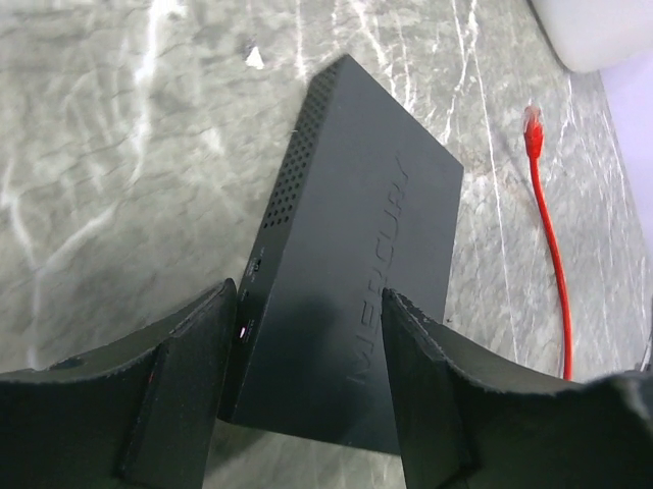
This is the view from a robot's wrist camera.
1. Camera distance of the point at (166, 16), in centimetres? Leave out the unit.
15
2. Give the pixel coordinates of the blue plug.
Blue plug not found.
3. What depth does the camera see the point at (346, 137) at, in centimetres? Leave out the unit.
17
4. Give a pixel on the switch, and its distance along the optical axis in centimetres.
(358, 255), 17 cm
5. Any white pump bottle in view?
No.
